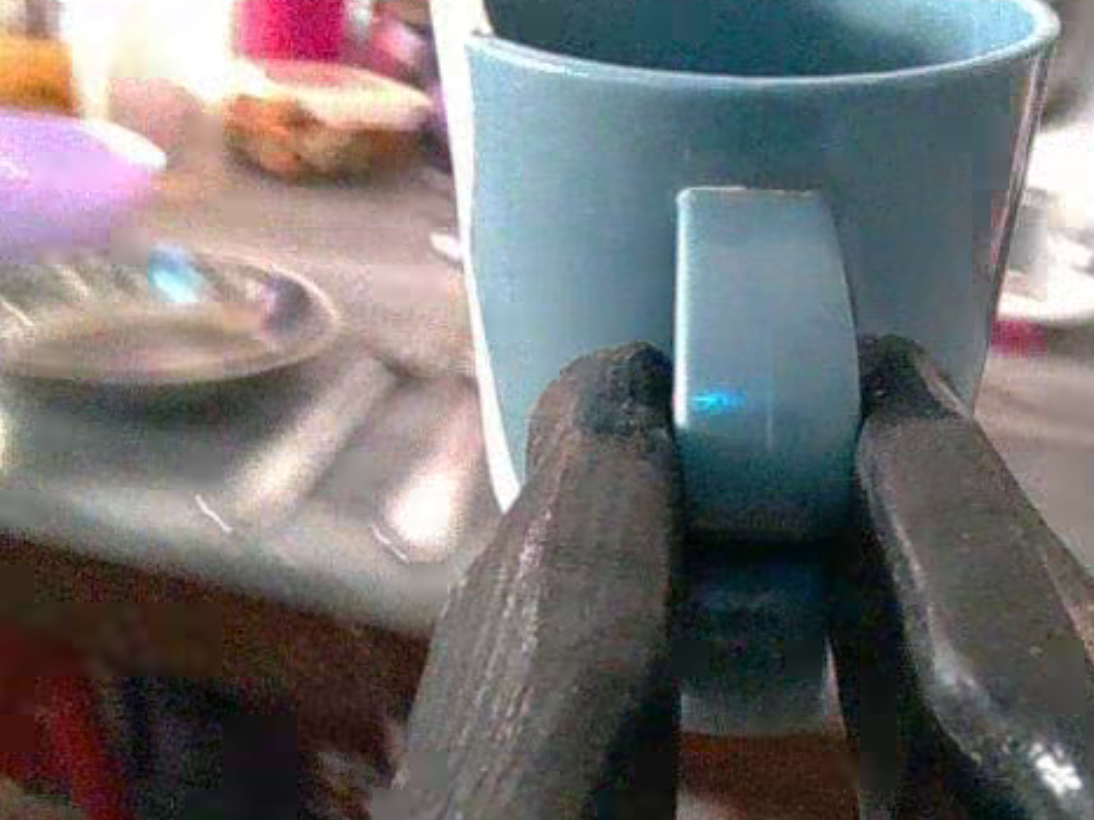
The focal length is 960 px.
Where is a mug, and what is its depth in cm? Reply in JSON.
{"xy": [753, 158], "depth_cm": 9.1}
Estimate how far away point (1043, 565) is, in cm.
6.0
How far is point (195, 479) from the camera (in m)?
0.314
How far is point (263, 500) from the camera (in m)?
0.307
